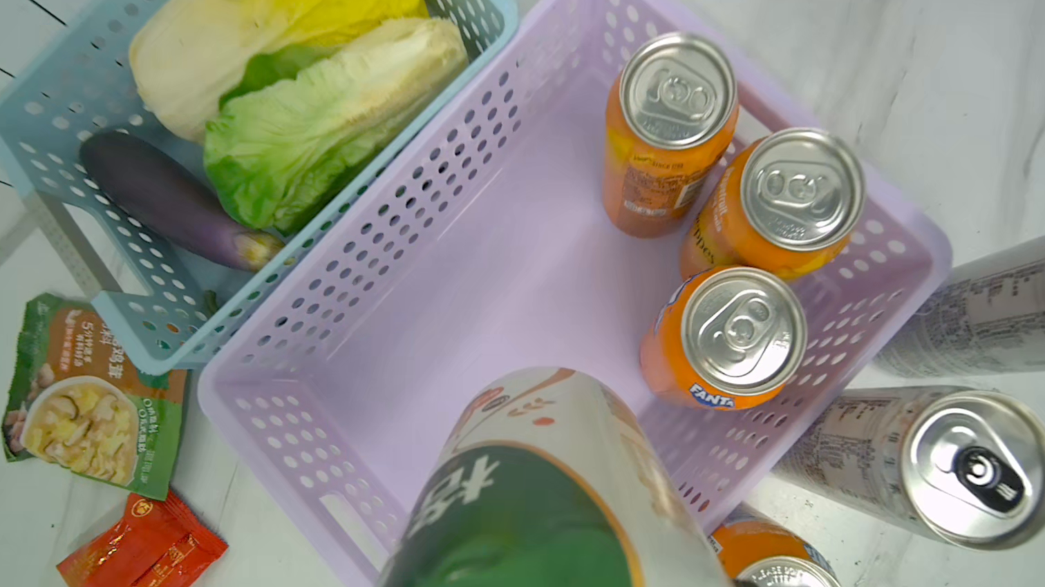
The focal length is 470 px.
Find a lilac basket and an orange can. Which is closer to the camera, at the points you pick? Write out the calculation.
Lilac basket: pixel (473, 274), depth ≈ 32.9 cm
Orange can: pixel (672, 107), depth ≈ 21.7 cm
Comparison: 21.7 < 32.9
Answer: orange can
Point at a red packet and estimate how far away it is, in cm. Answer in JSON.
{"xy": [133, 570], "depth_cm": 32.0}
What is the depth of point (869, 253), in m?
0.254
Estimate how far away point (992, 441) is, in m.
0.170
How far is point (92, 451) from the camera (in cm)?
34.4
